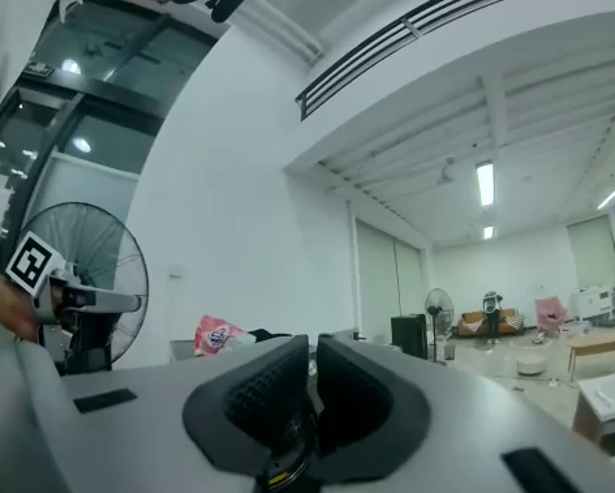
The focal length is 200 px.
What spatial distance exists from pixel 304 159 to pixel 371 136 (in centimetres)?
76.8

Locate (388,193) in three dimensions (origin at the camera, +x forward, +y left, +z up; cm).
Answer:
(299.5, -132.1, 85.5)

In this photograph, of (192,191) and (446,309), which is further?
(446,309)

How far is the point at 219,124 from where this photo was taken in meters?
1.557

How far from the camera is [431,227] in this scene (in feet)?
14.492

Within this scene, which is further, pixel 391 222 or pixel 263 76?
pixel 391 222

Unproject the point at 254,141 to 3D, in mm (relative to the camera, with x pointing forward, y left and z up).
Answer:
(1808, 536, 1048)

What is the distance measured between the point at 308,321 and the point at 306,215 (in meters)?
1.101

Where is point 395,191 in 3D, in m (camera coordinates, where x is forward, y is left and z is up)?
(2.896, -1.393, 0.875)

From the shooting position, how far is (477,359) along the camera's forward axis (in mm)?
2901

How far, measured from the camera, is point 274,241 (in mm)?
1783

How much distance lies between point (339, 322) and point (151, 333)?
1.824 m

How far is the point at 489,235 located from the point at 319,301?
4821 mm

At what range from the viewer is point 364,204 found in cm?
300.2

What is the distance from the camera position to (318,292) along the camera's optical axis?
2.058m

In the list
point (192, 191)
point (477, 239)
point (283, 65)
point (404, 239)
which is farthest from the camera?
point (477, 239)

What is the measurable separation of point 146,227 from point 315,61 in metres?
3.622

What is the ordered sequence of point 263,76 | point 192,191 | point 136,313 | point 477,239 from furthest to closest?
point 477,239 → point 263,76 → point 192,191 → point 136,313

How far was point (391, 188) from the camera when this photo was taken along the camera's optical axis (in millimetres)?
2830

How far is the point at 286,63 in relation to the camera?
2418mm

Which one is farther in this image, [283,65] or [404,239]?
[404,239]

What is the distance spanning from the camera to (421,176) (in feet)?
8.080

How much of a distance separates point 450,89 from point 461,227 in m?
4.458
